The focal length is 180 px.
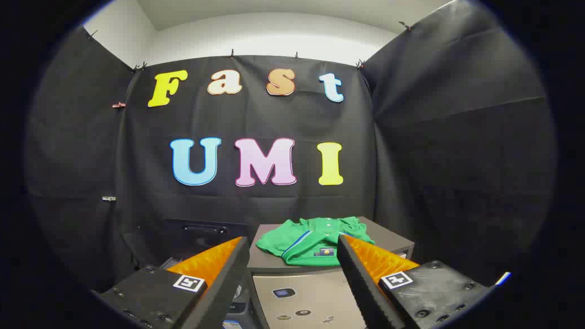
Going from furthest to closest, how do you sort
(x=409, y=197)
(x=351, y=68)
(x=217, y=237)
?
1. (x=351, y=68)
2. (x=409, y=197)
3. (x=217, y=237)

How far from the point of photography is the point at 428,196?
27.39 inches

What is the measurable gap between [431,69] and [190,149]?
1385 millimetres

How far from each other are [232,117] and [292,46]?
34.40 inches

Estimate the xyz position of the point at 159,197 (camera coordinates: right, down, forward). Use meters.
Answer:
(-0.799, 0.227, 0.872)

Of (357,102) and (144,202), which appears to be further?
(357,102)

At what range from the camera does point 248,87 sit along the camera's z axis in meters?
1.074

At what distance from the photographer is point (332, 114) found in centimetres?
116.7

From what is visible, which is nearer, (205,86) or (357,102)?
(205,86)

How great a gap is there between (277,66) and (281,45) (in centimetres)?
29.9

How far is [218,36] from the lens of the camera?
1085 mm

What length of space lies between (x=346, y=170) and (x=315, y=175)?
205mm

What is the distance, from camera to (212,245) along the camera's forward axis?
1.885 ft

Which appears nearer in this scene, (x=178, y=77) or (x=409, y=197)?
(x=409, y=197)

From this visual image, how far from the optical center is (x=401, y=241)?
1.087ft

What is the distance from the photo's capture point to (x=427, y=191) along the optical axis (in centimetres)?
70.0

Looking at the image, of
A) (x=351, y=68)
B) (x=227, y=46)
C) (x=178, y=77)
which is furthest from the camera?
(x=351, y=68)

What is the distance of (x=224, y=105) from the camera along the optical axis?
1028 millimetres

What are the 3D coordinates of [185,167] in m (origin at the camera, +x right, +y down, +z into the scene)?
(-0.618, 0.024, 0.933)

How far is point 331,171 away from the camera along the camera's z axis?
3.604ft

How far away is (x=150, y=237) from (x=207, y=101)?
42.33 inches

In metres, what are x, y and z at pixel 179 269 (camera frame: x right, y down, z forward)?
(-0.071, 0.076, 0.079)

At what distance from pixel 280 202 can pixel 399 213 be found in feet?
2.285
